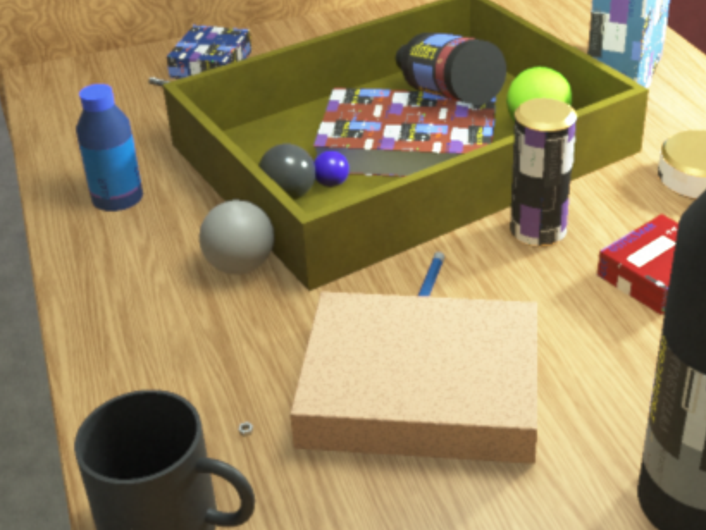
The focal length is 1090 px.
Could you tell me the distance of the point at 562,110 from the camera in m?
0.939

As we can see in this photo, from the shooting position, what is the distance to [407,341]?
86.0 centimetres

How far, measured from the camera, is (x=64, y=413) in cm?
87.1

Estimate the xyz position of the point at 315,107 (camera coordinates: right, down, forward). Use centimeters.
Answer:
(-4.2, -17.8, 122.3)

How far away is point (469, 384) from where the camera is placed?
81.9cm

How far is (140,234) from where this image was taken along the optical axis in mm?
1053

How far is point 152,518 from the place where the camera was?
717 millimetres

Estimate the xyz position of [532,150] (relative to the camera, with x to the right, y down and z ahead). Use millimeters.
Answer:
(157, -100, 940)

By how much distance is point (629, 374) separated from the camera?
872 mm

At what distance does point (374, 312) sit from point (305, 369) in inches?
3.26

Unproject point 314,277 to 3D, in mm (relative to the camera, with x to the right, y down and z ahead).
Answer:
(-34, 11, 967)

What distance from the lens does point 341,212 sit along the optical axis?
3.096 ft

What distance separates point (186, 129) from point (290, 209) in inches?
8.84

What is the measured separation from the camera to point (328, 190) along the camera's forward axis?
109.2cm
